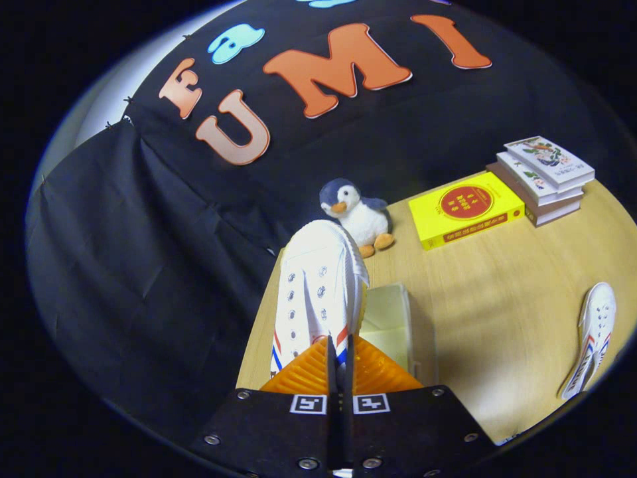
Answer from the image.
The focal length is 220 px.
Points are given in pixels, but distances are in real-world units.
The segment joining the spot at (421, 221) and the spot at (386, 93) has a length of 0.462 meters.
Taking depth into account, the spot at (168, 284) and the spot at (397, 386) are 1.013 meters apart.
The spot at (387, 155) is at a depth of 0.654 meters.
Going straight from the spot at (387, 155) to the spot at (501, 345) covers 0.683 meters.
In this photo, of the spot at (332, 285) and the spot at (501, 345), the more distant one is the spot at (501, 345).
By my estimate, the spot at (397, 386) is 0.072 meters from the camera.
